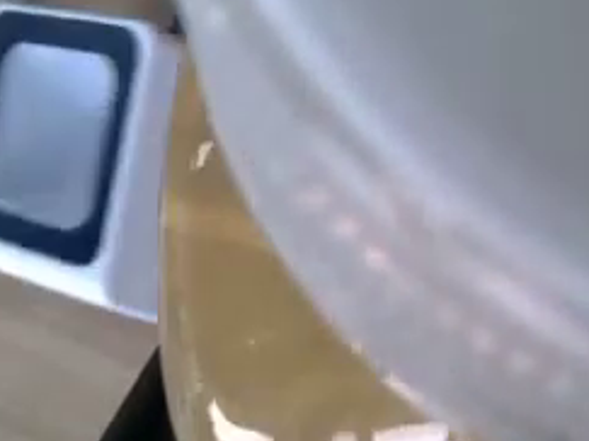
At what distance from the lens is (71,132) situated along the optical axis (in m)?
0.308

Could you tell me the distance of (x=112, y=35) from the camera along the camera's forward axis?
0.311 metres

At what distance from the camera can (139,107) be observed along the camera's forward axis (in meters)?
0.299

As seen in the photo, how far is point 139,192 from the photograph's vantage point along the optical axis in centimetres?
30.2

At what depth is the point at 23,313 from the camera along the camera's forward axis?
1.256 feet

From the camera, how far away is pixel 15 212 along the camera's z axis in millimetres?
317

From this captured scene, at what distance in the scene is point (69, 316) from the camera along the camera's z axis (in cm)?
36.8

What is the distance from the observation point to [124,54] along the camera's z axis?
30.6 cm

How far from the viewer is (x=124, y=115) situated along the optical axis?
29.9 cm
